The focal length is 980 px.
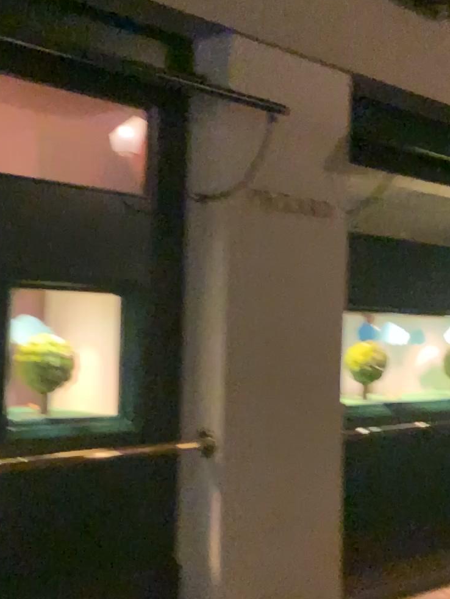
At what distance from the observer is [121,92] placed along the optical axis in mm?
4740

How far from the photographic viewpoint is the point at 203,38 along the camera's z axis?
4759 millimetres

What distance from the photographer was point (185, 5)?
475 centimetres

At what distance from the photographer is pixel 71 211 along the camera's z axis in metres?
4.76

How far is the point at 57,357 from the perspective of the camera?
15.7ft
